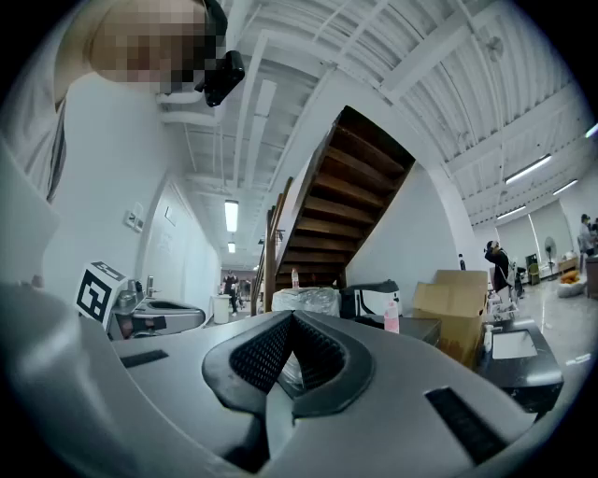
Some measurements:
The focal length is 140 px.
- Which one is closer up, the surface at (363,168) or the bottle @ (391,317)?
- The bottle @ (391,317)
- Which would the camera see as farther away: the surface at (252,157) or the surface at (414,198)?
- The surface at (414,198)
- Please report the distance between the lens and the surface at (378,217). (Unit: m)
- 1.86 m
- Give the 3D distance separating the bottle @ (391,317) and the surface at (378,217). (Unit: m)
- 1.69 m
- Could you figure out which of the surface at (275,237) and the surface at (291,205) is farther away?
- The surface at (275,237)
- For the log: distance between the surface at (363,168) and the surface at (363,148)? (Unit: m)
- 0.21 m
- Tell me the distance from the viewpoint to the surface at (363,148). (Unit: m)
- 1.23 m
